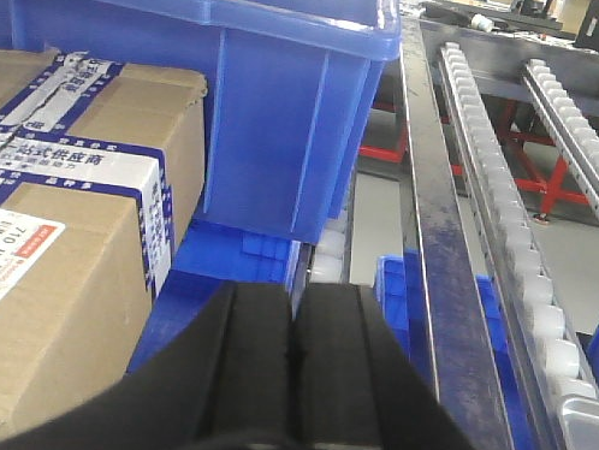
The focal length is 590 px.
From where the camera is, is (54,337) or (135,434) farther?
(54,337)

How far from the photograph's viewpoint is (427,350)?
36.3 centimetres

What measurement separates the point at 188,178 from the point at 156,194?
0.128ft

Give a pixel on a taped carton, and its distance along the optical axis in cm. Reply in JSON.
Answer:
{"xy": [33, 247], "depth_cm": 23.3}

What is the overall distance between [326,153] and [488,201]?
0.956ft

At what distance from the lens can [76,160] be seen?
292mm

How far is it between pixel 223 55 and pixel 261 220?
4.75 inches

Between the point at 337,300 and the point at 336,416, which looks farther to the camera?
the point at 337,300

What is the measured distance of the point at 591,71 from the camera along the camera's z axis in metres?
1.169

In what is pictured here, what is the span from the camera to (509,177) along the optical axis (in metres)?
0.642

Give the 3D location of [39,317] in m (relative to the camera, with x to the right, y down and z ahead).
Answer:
(-0.089, 0.031, 0.203)

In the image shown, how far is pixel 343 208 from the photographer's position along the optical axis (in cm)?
46.3

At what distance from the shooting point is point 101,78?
319mm

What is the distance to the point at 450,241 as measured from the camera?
1.442 ft

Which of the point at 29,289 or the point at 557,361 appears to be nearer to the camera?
the point at 29,289

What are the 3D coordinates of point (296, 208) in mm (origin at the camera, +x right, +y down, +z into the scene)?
(-2, -11, 406)

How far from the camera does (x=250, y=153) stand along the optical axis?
1.236 ft

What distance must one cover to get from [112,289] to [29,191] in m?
0.064
